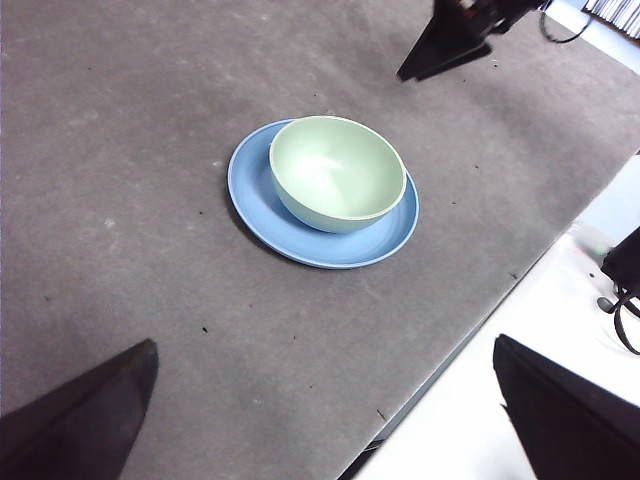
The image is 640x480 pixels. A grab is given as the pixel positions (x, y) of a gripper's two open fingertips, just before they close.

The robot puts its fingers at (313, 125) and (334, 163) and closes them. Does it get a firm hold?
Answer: Yes

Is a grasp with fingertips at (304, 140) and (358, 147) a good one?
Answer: No

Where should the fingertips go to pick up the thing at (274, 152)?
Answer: [[259, 161], [331, 187]]

